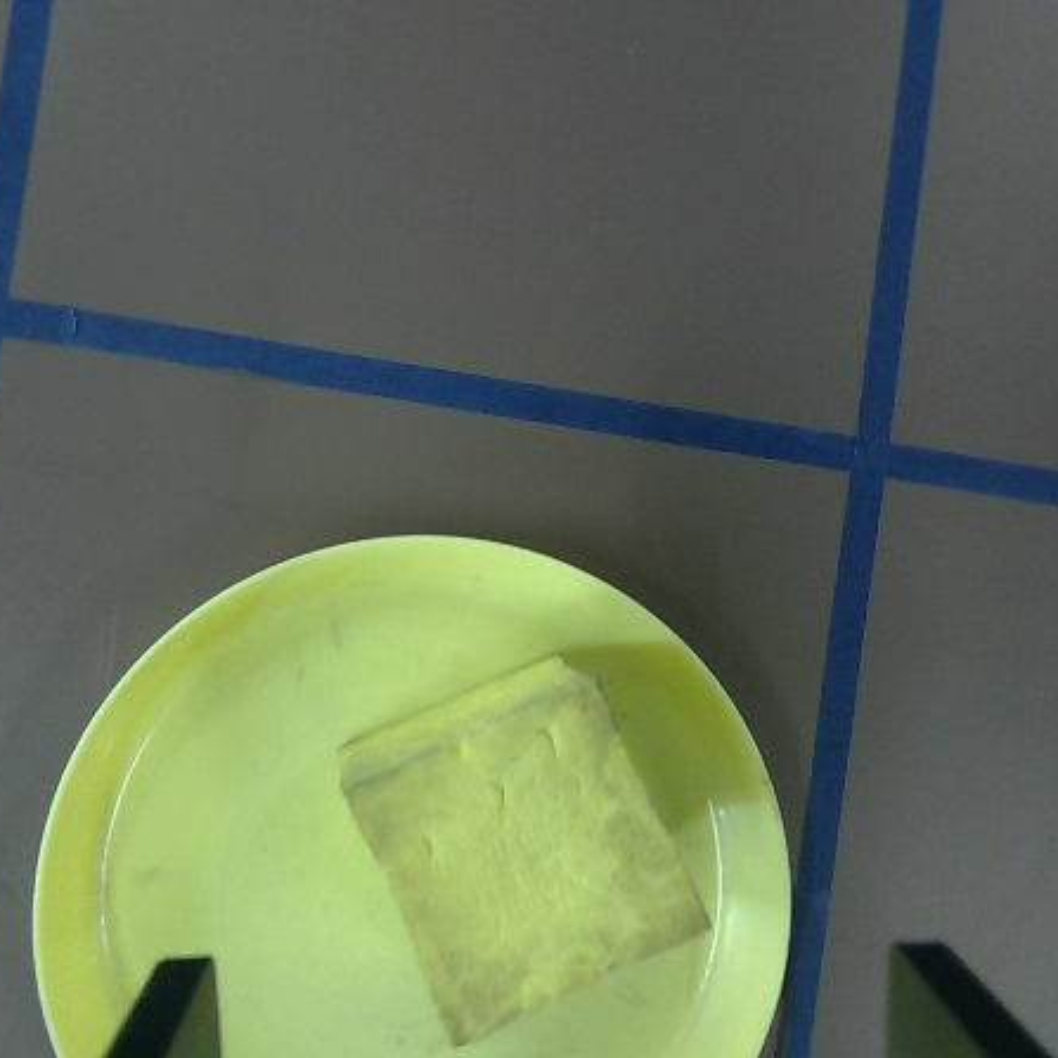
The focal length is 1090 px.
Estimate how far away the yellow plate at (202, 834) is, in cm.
27.0
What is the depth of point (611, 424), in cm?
29.3
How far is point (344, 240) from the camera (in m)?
0.286
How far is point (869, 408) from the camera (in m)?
0.301
